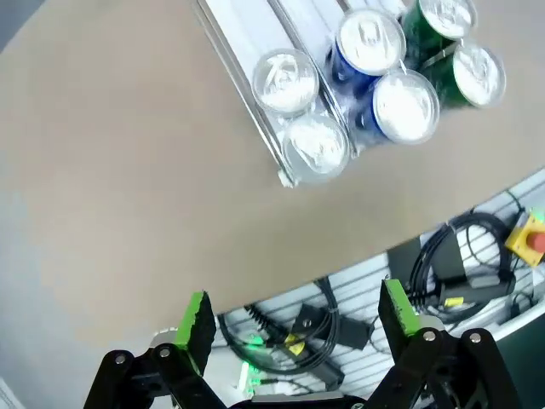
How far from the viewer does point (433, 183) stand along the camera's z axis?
34.9cm

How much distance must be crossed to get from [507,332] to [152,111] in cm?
75.6

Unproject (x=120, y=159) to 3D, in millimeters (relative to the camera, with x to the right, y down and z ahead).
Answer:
(-216, -81, 380)

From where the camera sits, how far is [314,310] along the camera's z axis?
56.4 centimetres

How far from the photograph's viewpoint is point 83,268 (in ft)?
1.41

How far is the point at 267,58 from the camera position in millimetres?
212

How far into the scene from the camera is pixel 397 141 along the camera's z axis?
0.689ft

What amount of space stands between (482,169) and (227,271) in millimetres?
366

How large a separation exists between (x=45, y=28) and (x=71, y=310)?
0.51m

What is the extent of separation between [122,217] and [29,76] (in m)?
0.32

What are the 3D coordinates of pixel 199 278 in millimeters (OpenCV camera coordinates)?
(-109, 83, 412)

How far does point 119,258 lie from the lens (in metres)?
0.42

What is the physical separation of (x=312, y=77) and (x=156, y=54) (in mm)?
249

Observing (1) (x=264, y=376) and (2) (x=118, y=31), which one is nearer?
(2) (x=118, y=31)

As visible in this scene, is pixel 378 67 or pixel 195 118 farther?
pixel 195 118

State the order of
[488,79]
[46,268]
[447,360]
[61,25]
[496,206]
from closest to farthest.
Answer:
[447,360]
[488,79]
[61,25]
[46,268]
[496,206]

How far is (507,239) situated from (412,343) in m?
0.54

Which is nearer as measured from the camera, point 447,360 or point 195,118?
point 447,360

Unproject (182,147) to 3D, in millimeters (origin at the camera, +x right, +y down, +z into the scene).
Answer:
(-120, -89, 368)

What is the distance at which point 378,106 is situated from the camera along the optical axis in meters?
0.20

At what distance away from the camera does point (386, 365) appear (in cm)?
58.6

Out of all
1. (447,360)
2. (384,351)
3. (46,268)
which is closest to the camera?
(447,360)

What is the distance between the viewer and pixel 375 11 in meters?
0.18
